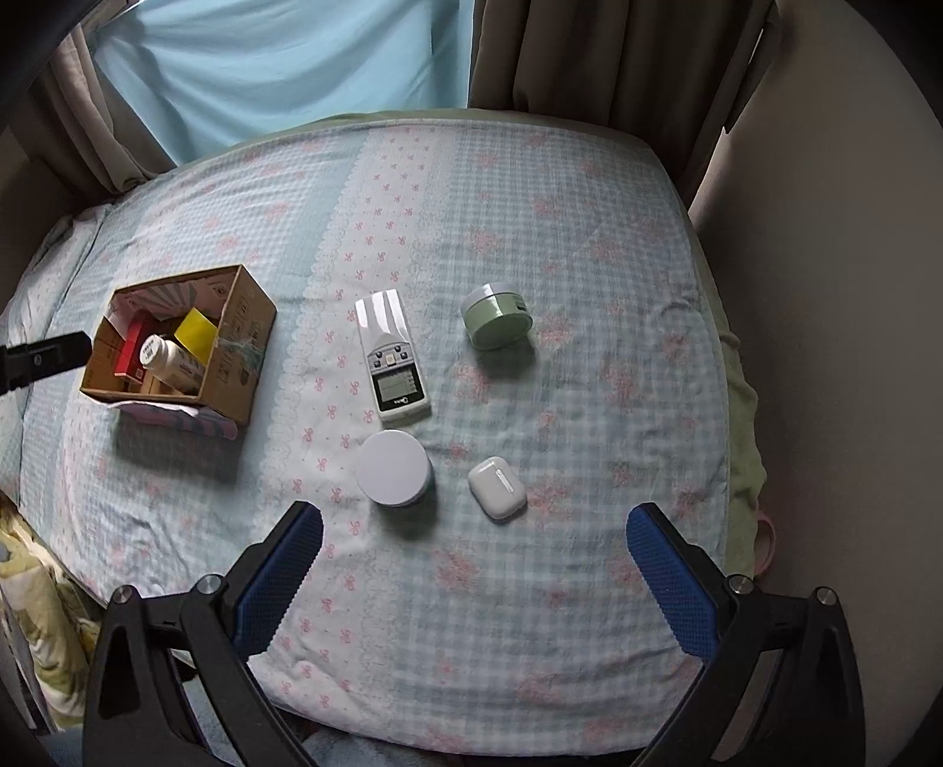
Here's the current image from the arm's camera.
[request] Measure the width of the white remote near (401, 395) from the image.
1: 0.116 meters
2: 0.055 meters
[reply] 2
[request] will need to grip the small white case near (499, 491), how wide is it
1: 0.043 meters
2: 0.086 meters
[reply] 1
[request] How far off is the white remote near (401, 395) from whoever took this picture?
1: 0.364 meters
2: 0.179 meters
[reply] 1
